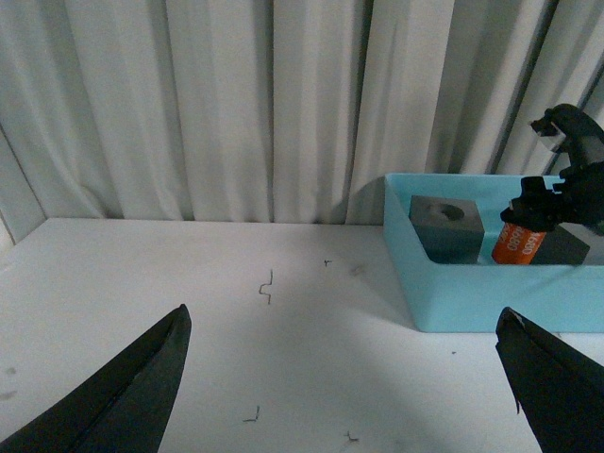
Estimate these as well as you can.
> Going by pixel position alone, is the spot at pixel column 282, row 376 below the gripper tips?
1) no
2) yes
2
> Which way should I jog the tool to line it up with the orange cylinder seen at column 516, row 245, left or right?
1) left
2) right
2
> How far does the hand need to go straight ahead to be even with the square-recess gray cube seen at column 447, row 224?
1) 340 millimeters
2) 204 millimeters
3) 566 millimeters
1
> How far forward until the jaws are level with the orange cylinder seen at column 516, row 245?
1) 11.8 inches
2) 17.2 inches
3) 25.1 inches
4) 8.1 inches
1
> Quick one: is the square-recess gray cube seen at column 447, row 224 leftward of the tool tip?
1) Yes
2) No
2
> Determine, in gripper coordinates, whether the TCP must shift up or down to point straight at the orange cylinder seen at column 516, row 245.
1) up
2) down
2
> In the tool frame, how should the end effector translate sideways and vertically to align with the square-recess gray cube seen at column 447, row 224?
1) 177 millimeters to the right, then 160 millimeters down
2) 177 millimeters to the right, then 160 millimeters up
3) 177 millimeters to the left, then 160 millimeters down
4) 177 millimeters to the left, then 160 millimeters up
1
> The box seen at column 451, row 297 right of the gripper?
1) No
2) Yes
2
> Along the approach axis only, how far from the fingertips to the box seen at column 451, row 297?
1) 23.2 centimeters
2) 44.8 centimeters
1
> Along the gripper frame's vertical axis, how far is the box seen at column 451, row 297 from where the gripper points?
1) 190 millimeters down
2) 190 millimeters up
1
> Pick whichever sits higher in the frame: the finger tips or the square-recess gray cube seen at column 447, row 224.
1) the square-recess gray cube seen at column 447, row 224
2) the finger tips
1
